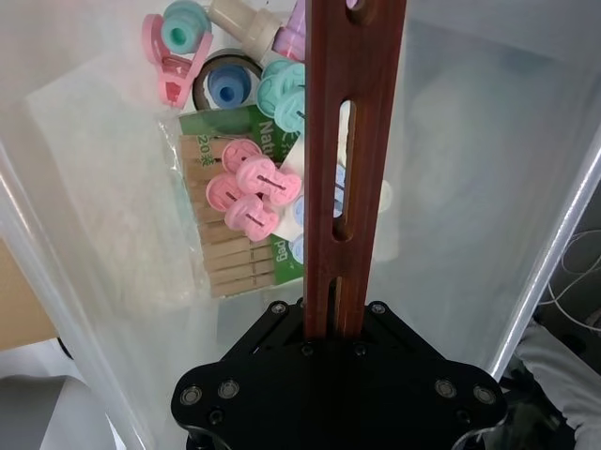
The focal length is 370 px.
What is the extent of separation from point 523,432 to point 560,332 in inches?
20.34

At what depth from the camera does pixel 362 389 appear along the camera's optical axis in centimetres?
10.9

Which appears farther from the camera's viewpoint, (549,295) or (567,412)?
(549,295)

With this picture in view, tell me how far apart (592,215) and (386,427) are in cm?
152.3

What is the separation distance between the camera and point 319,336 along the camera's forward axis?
0.427ft

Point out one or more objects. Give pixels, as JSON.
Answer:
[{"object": "pegs", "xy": [246, 187]}]

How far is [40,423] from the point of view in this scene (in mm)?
419

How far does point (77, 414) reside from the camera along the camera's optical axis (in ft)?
1.521

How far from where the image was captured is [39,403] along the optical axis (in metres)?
0.435

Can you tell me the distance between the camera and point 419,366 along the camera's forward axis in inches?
4.58

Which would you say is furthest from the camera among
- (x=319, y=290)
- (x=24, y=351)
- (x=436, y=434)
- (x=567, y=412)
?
(x=567, y=412)

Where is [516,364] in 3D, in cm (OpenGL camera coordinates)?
(89.2, -57.1, -149.7)

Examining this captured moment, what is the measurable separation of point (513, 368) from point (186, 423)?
177.9 centimetres

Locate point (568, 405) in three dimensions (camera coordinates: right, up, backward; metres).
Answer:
(0.785, -0.524, -1.061)

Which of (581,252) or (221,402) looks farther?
(581,252)

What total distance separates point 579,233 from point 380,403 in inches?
59.62

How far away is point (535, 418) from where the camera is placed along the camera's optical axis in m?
1.484

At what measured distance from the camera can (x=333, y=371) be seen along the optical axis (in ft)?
0.376
